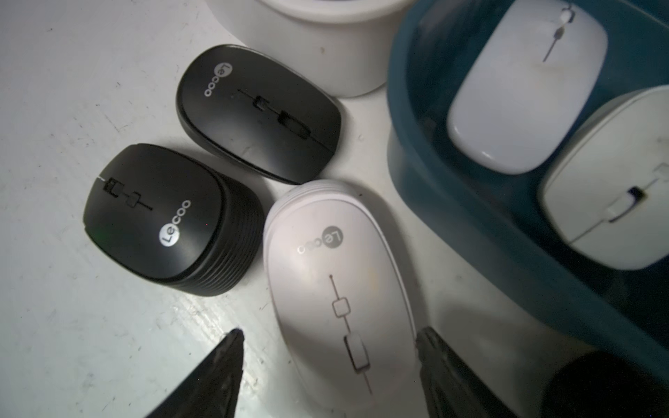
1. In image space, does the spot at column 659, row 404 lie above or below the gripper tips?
In the picture, the spot at column 659, row 404 is below the gripper tips.
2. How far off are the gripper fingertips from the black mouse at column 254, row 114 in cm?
10.4 cm.
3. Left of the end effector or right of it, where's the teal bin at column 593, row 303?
Hmm, right.
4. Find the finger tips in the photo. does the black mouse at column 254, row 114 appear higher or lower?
In the photo, the black mouse at column 254, row 114 appears higher than the finger tips.
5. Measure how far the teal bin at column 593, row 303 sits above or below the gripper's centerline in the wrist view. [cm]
Estimate: 4.0 cm up.
